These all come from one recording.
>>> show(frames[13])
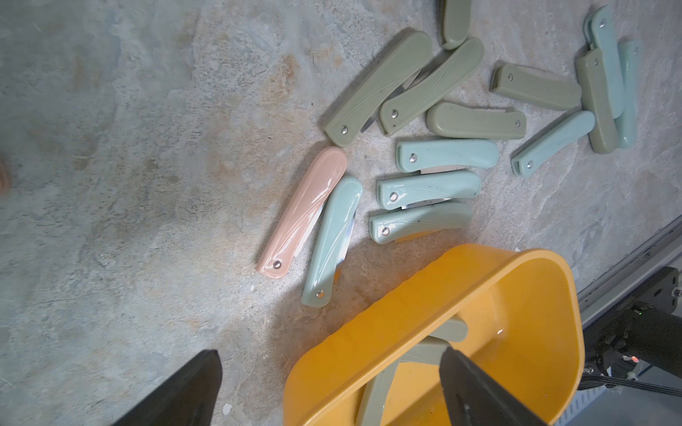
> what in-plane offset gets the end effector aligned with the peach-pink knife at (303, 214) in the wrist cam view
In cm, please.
2.0 cm left / 1.9 cm up.
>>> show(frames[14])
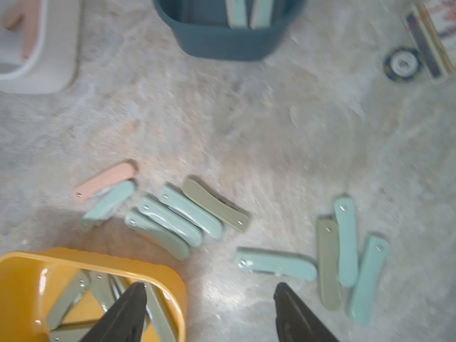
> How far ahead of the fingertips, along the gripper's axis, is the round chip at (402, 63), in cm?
20.6 cm.
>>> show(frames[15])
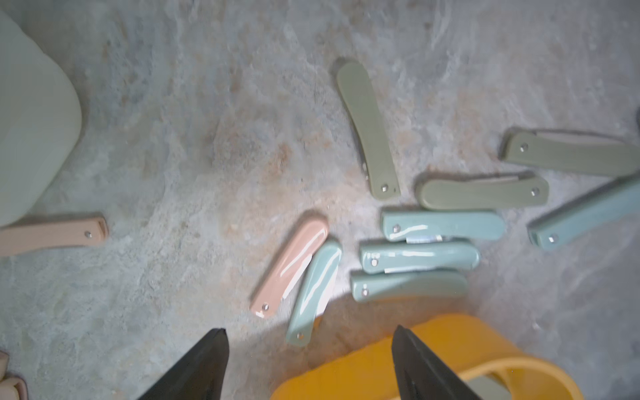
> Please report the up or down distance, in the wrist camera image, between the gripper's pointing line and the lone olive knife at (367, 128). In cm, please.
6.3 cm up.
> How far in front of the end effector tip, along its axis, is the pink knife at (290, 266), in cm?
7.9 cm.
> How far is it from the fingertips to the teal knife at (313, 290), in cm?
9.2 cm.
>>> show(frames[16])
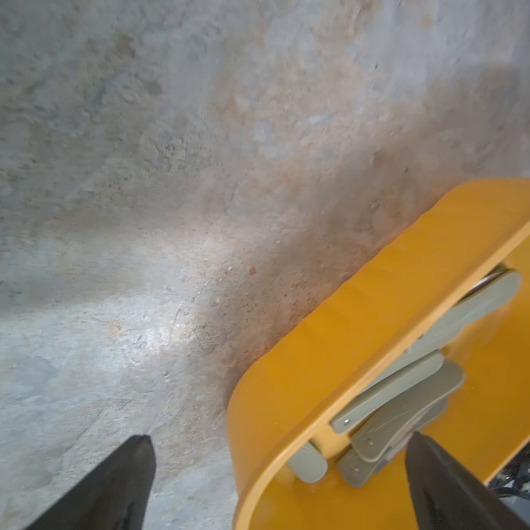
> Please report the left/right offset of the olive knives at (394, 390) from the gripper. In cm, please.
7.6 cm right.
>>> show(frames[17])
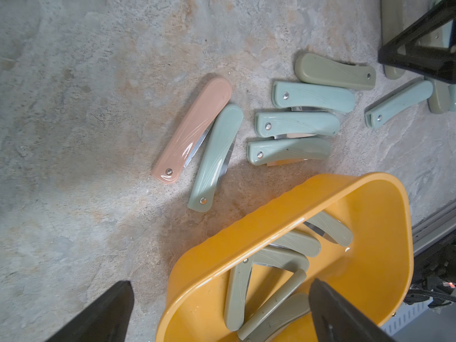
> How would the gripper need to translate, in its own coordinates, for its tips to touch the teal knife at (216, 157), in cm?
0.6 cm left / 2.6 cm up / 9.8 cm forward.
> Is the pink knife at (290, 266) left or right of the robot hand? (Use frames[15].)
Left.
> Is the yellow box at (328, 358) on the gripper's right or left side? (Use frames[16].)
Right.
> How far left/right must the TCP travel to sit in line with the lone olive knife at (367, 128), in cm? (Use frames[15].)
4.1 cm right.
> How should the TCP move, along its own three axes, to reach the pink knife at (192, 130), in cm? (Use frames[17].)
2.5 cm left / 5.0 cm up / 9.5 cm forward.
